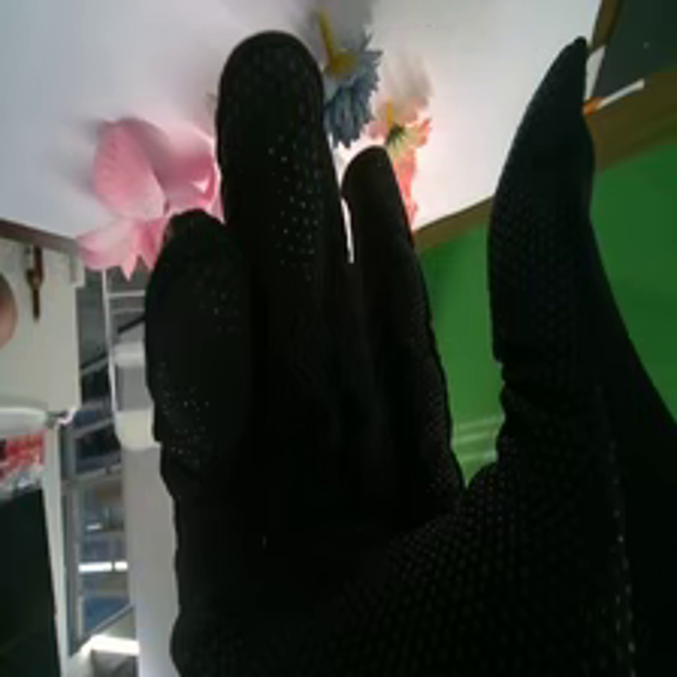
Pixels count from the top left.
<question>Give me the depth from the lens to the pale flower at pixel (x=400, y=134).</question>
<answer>191 mm.</answer>
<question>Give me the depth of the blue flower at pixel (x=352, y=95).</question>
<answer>133 mm.</answer>
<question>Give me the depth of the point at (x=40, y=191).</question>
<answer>180 mm.</answer>
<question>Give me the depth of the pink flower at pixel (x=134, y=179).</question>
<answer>164 mm.</answer>
